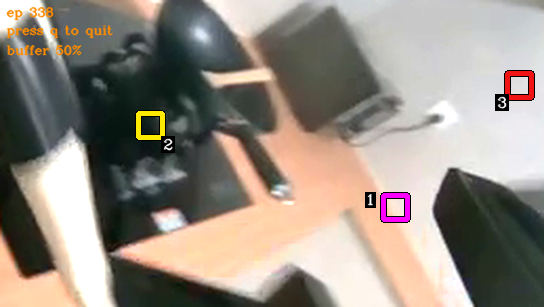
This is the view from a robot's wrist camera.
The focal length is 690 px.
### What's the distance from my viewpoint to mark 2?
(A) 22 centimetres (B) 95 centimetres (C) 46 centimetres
(B) 95 centimetres

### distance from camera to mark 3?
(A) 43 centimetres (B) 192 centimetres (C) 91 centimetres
(B) 192 centimetres

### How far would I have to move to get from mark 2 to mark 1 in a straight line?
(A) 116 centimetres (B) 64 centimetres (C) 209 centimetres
(A) 116 centimetres

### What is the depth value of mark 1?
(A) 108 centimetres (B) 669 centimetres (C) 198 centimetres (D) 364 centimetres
(C) 198 centimetres

